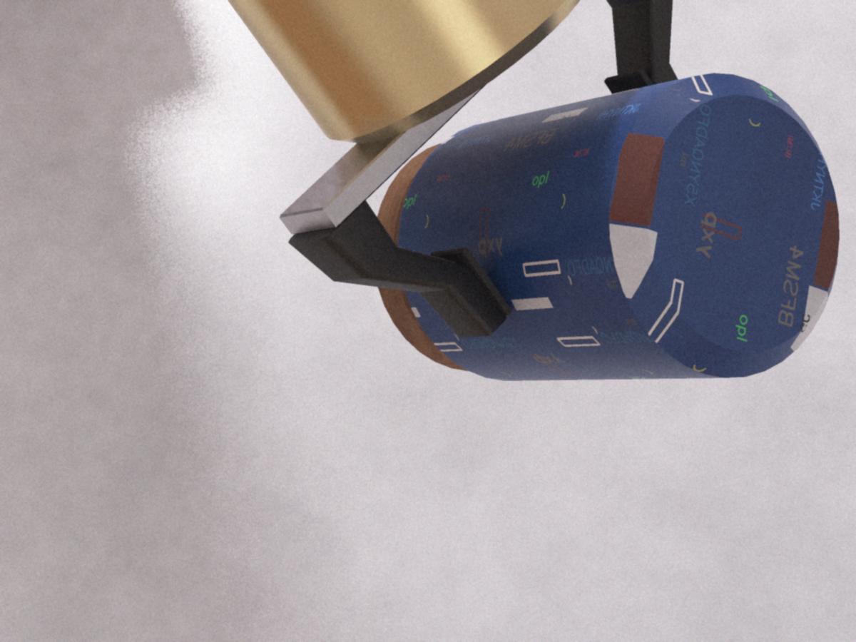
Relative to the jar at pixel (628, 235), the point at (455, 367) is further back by 0.103 m.
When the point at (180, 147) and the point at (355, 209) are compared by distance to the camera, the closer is the point at (355, 209).
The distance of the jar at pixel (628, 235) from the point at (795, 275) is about 0.049 m.
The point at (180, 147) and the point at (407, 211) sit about 0.264 m from each other.
